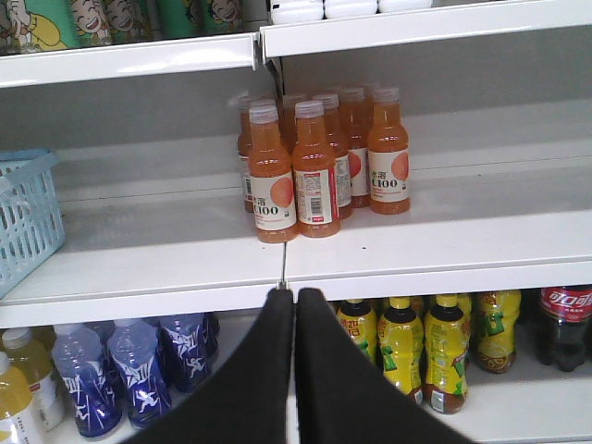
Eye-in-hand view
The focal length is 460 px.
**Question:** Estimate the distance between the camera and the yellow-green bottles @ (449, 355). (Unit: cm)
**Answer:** 68.5 centimeters

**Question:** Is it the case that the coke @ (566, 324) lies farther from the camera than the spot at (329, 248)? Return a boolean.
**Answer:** true

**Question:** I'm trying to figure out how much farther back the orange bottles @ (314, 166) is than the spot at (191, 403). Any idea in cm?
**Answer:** 57.8 centimeters

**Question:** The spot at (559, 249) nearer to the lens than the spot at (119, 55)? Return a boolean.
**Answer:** false

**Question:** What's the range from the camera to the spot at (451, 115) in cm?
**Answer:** 84.8 centimeters

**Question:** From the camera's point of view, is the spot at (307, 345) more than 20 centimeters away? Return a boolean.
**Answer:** false

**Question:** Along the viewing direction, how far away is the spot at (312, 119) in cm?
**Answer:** 63.6 centimeters

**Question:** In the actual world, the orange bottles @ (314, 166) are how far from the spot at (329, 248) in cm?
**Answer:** 11.8 centimeters

